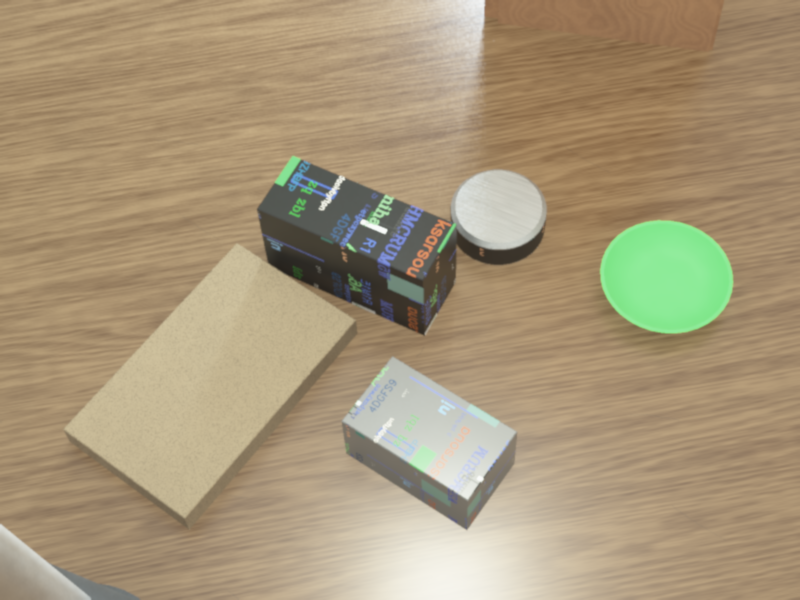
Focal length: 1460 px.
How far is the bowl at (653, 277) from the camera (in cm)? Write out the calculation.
Actual span ~ 11.2 cm
Opposite edges: (601, 277), (731, 277)
Span in the image = 731 - 601 = 130 px
Depth = focal length * actual span / span in the image = 1460 * 11.2 / 130 = 125.8 cm
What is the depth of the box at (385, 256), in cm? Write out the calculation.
Actual span ~ 18.3 cm
Opposite edges: (262, 201), (453, 286)
Span in the image = sqrt((453 - 262)**2 + (286 - 201)**2) = 209 px
Depth = focal length * actual span / span in the image = 1460 * 18.3 / 209 = 127.8 cm
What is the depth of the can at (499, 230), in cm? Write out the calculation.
Actual span ~ 8.7 cm
Opposite edges: (499, 170), (499, 264)
Span in the image = 264 - 170 = 94 px
Depth = focal length * actual span / span in the image = 1460 * 8.7 / 94 = 135.1 cm
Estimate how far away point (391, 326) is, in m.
1.277
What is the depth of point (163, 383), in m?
1.227
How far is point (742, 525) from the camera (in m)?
1.176
